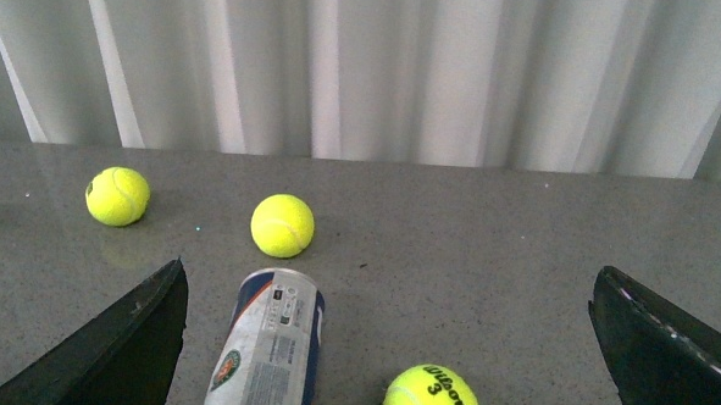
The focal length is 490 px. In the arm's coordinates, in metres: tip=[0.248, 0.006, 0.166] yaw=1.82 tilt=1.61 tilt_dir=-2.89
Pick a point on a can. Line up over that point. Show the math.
Can: at (267, 366)
Spot straight below the gripper: below the image
Offset right in the image ≈ -0.060 m
Offset up in the image ≈ 0.144 m
Image right, in the arm's axes = (cos(yaw), sin(yaw)) = (cos(1.82), sin(1.82)) = (-0.247, 0.969)
Image up, in the arm's axes = (-sin(yaw), cos(yaw)) = (-0.969, -0.247)
Move = offset right * image right + offset up * image up = -0.060 * (-0.247, 0.969) + 0.144 * (-0.969, -0.247) = (-0.125, -0.094) m
Target = tip + move = (0.248, 0.006) + (-0.125, -0.094) = (0.123, -0.088) m
Length of the move = sqrt((-0.125)^2 + (-0.094)^2) = 0.156 m
Lined up already (within 0.02 m)? 0.156 >= 0.02, so no
